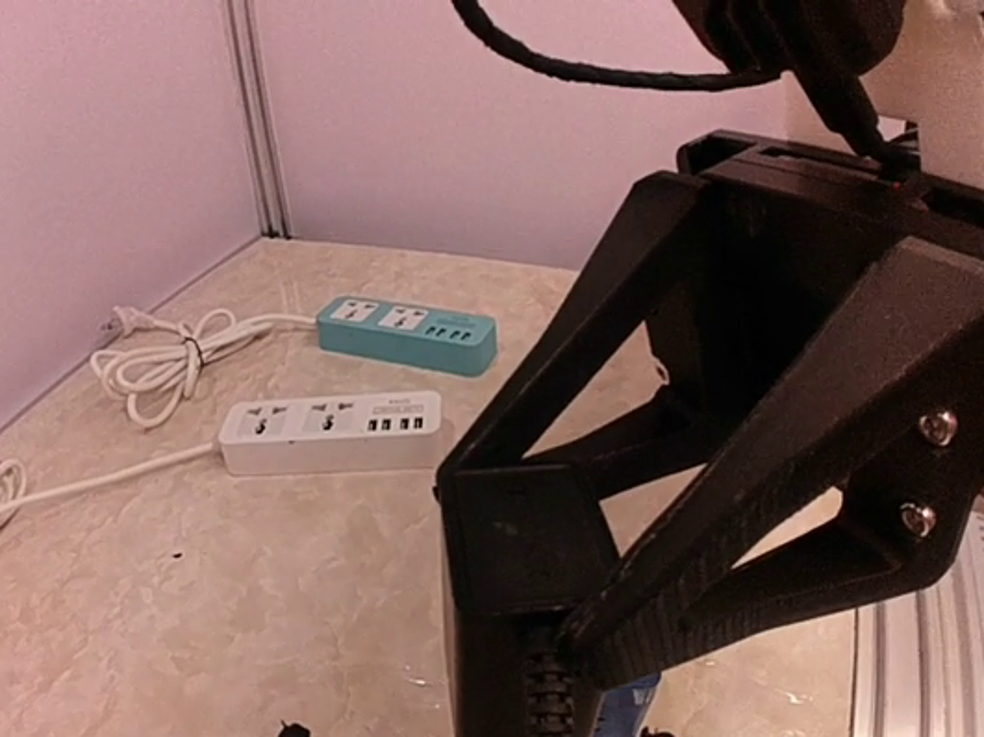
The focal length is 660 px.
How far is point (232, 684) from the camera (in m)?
0.33
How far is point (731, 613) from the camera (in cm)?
9.2
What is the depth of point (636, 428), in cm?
13.8
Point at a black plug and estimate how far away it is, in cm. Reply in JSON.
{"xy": [501, 649], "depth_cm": 9.2}
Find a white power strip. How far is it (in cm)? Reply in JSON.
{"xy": [334, 432], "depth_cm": 43.9}
